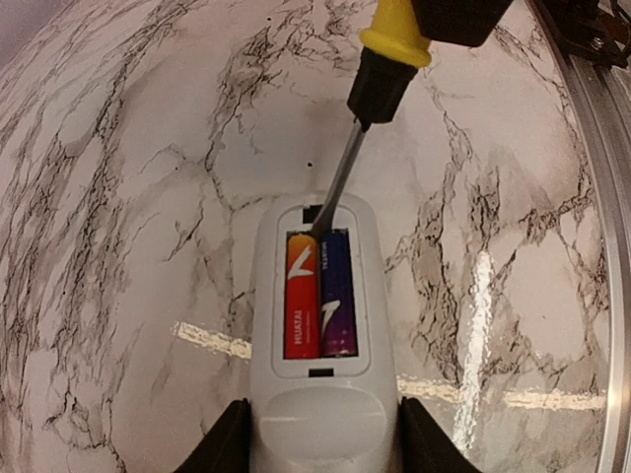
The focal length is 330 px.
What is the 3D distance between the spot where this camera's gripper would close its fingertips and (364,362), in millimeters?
24

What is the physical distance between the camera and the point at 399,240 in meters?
0.13

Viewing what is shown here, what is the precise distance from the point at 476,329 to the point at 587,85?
0.20 m

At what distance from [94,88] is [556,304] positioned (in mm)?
339

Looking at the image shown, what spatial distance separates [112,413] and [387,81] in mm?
162

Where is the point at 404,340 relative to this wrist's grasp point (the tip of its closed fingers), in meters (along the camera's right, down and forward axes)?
(0.030, -0.017, 0.024)

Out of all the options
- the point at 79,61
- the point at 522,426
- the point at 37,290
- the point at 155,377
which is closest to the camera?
the point at 522,426

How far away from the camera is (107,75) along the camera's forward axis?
0.21 metres

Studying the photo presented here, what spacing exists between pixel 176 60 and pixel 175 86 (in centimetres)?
3.4

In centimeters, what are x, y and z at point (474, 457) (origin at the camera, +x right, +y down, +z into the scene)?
(5.6, 7.9, 9.6)

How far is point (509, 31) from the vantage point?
0.19m

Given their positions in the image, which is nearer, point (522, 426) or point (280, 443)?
point (280, 443)

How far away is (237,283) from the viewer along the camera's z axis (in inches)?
5.23

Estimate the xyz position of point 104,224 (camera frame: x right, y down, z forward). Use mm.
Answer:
(-117, -10, 153)

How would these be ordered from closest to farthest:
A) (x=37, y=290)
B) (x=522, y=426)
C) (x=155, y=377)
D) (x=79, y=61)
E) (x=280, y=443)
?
(x=280, y=443) → (x=522, y=426) → (x=155, y=377) → (x=37, y=290) → (x=79, y=61)

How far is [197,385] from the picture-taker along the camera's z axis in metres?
0.12

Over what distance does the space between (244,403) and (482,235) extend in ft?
0.37

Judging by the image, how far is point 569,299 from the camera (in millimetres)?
115

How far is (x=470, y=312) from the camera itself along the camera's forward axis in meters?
0.12

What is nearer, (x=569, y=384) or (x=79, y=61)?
(x=569, y=384)

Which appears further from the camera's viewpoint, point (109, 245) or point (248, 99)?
point (248, 99)

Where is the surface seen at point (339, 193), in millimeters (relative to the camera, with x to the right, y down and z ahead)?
(6, -16, 108)

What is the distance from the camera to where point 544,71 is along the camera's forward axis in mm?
171

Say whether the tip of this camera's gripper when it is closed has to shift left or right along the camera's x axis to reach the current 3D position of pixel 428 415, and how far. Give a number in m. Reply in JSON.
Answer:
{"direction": "right", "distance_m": 0.027}

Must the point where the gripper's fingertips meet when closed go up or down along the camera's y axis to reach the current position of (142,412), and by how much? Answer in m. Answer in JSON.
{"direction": "down", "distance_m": 0.017}

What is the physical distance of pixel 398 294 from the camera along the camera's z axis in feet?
0.41

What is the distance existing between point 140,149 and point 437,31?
17.3 centimetres
